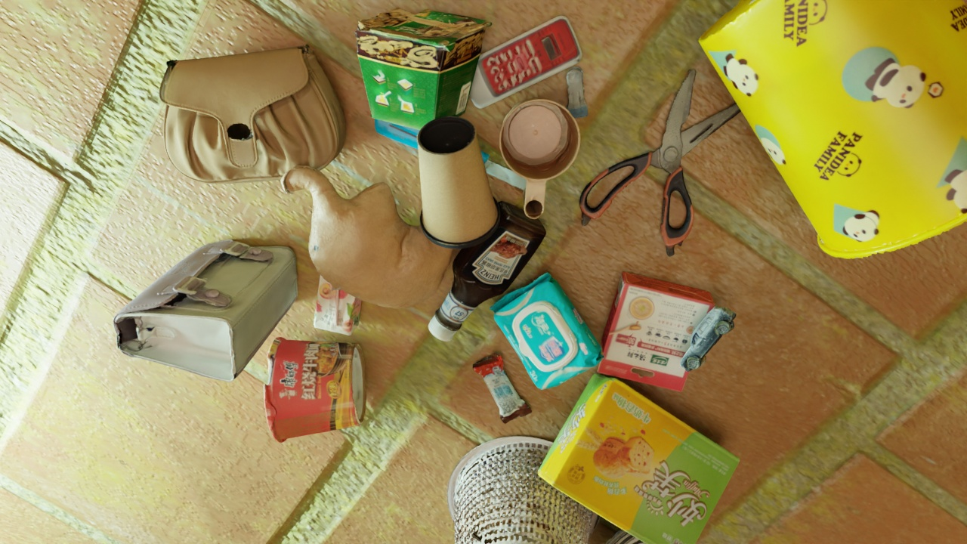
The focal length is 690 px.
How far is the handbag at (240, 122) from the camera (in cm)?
79.7
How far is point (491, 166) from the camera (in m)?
0.82
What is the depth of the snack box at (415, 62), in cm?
75.0
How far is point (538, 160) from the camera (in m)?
0.73
